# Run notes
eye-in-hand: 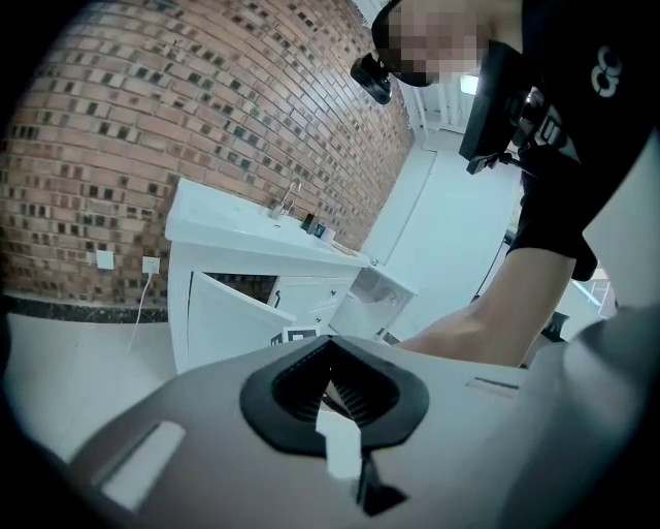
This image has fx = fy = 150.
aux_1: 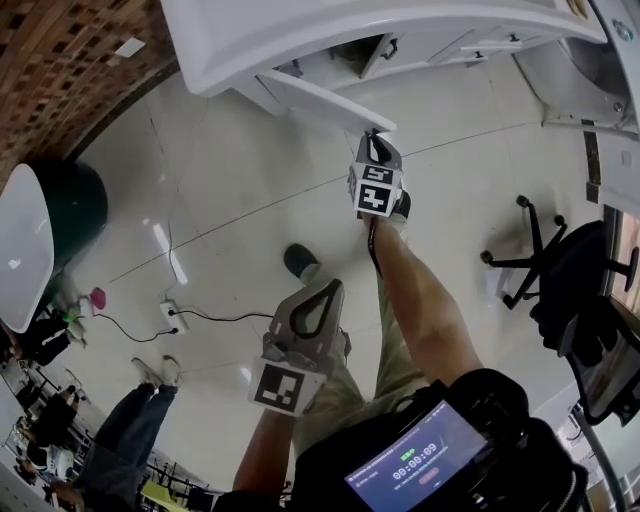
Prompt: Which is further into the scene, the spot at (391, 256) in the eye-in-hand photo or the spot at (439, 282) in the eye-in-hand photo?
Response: The spot at (391, 256) in the eye-in-hand photo.

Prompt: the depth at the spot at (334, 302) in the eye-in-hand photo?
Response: About 103 cm.

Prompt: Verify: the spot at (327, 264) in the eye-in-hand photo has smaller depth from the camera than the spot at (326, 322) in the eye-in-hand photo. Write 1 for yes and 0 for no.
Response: 1

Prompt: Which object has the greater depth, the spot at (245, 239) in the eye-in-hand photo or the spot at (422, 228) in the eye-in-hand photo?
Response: The spot at (422, 228) in the eye-in-hand photo.

